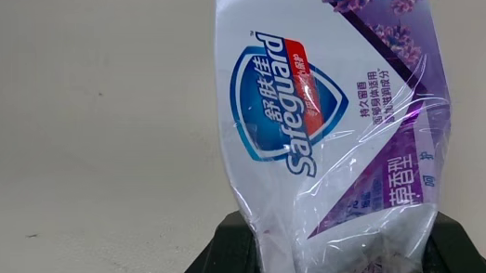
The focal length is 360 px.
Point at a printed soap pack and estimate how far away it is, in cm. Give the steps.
Pixel: (333, 88)
Endpoints: (220, 136), (449, 126)
Apparent size = √((449 - 220)² + (136 - 126)²) = 229 px
Physical size ≈ 5.6 cm
Distance = focal length · physical size / apparent size = 360 · 5.6 / 229 = 8.8 cm
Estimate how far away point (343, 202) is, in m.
0.079
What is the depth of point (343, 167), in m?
0.083
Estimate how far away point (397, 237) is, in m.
0.075
